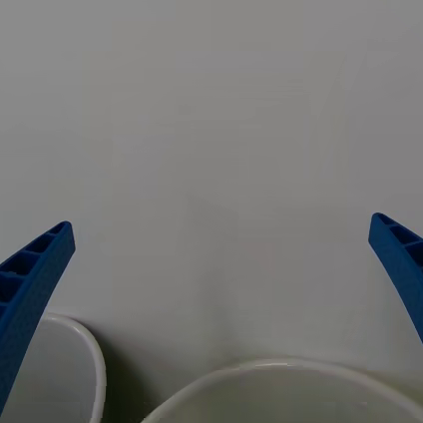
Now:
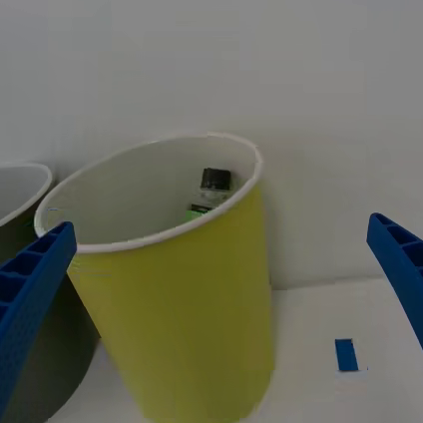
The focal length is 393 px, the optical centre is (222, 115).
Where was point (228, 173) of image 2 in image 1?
out of view
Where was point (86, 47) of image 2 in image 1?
[174, 194]
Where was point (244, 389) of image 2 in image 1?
out of view
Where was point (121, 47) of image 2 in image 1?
[237, 209]
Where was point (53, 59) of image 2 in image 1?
[119, 200]
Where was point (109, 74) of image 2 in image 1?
[211, 246]
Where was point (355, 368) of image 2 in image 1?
out of view
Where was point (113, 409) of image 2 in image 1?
out of view
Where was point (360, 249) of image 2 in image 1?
out of view
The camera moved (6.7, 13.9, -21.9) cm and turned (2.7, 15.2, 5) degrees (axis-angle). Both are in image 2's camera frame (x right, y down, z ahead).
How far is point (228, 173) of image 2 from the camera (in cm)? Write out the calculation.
Match in image 1: out of view, so can't triangulate
Estimated depth ~ 42.3 cm
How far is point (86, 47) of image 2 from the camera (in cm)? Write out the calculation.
Match in image 1: (174, 194)
Lens distortion: small
With the camera's turn undone = (174, 194) rotated by (-2.7, -15.2, -5) degrees = (70, 229)
Disparity in y = 229 - 47 = 182 px
Pixels from centre = 229 - 115 = 114 px
Depth = (focal length * move down - pixels from centre * move ahead) / disparity = (393 * 13.9 - 114 * (-21.9)) / 182 = (5462.7 - (-2496.6)) / 182 = 7959.3 / 182 = 43.7 cm
